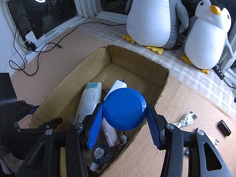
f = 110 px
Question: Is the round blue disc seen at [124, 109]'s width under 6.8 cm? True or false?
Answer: True

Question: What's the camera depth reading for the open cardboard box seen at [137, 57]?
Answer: About 22.3 cm

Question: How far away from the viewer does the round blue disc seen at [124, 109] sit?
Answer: About 11.0 cm

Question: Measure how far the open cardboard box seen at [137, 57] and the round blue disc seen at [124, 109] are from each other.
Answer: About 14.0 cm

